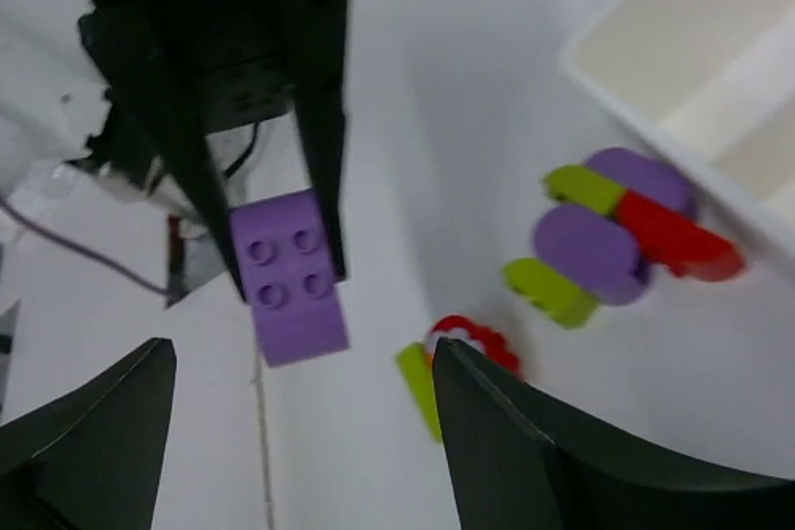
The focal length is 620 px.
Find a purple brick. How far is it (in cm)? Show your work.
Pixel: (634, 171)
Edges: (598, 151), (695, 200)
Apparent size = sqrt((695 - 598)^2 + (200 - 151)^2) = 109 px
Real size: about 5.9 cm
Distance from the camera = focal length * real size / apparent size = 620 * 5.9 / 109 = 33.6 cm
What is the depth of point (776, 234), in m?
0.224
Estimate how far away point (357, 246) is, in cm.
50.2
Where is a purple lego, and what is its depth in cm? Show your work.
Pixel: (287, 270)
Edges: (269, 198), (307, 356)
Apparent size = sqrt((307 - 269)^2 + (356 - 198)^2) = 163 px
Real size: about 5.8 cm
Distance from the camera = focal length * real size / apparent size = 620 * 5.8 / 163 = 22.1 cm
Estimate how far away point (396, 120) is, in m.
0.521
